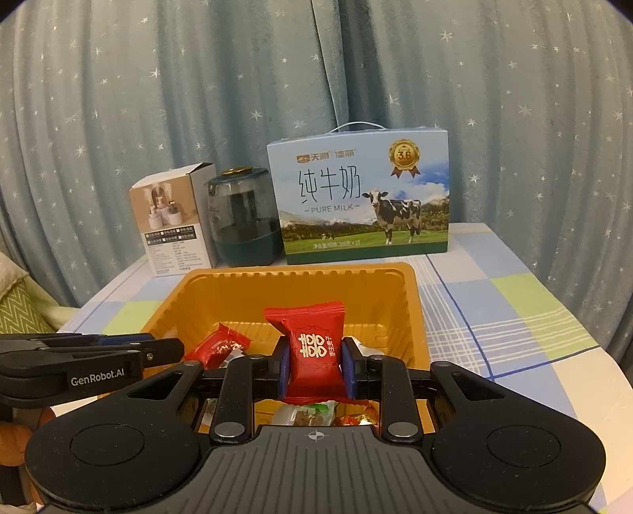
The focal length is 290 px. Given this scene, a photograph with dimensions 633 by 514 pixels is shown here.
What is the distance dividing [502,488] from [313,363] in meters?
0.101

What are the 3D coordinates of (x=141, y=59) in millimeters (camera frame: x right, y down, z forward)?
(-440, -535, 494)

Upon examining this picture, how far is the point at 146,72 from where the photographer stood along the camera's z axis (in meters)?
0.513

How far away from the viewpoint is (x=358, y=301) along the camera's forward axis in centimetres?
32.3

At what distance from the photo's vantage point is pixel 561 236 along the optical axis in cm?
68.0

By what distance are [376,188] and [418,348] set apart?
0.286m

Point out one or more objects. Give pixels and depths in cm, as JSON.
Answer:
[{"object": "orange plastic tray", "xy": [414, 316], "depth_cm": 24.0}, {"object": "red wrapped candy", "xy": [315, 350], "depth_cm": 13.4}, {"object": "checked tablecloth", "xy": [510, 301], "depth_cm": 32.8}]

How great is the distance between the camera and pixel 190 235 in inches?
19.15

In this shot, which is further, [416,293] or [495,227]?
[495,227]

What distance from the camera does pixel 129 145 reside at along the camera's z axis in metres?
0.618

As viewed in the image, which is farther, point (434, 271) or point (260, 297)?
point (434, 271)

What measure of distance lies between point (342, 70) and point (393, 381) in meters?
0.587

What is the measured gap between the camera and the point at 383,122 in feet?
1.819

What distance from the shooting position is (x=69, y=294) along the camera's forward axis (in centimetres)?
92.2

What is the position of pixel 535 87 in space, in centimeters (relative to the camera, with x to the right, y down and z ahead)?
(50.6, -43.0, 43.5)

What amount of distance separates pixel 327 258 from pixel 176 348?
0.334 metres

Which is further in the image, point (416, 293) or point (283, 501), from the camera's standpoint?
point (416, 293)

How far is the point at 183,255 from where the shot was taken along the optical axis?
1.652 ft
